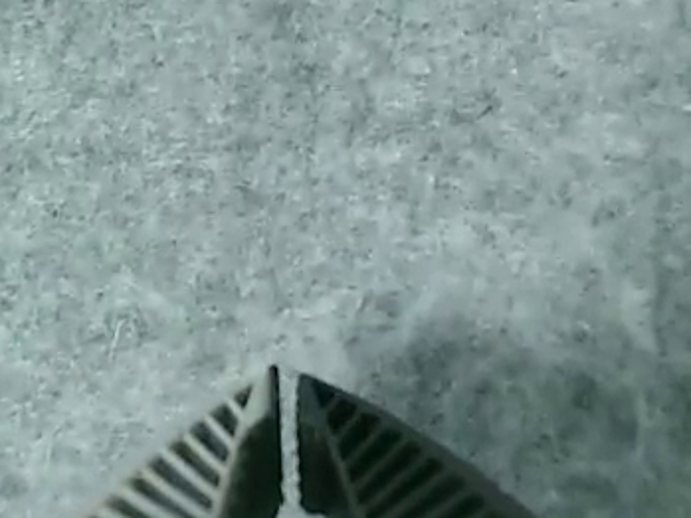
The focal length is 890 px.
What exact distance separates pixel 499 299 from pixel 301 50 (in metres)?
0.06

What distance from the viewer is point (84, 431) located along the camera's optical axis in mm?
168

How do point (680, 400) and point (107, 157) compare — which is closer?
point (680, 400)

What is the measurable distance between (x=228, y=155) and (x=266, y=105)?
1.2cm

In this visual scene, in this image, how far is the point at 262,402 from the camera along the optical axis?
0.12 m

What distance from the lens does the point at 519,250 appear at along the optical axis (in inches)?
6.29

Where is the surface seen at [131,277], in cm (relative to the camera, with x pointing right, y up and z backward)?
(-4.1, -0.4, -17.3)

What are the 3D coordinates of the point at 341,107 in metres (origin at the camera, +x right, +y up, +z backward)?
(-0.001, 0.030, -0.174)

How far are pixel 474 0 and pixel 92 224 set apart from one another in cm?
8.7

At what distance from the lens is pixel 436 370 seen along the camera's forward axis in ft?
0.52

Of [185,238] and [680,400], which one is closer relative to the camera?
[680,400]

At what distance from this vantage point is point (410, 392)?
0.515 feet

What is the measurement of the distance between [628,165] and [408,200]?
0.04 meters

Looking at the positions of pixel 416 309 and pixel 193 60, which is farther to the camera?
pixel 193 60

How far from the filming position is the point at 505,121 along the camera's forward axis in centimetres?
16.7

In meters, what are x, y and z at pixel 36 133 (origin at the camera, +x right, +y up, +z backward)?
(-0.064, 0.026, -0.185)

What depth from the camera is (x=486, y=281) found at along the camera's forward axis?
159mm

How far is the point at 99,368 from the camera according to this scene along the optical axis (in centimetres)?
17.0

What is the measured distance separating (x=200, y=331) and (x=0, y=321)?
41 millimetres

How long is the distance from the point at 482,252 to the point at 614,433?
3.8cm

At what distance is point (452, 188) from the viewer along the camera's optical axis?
165 mm
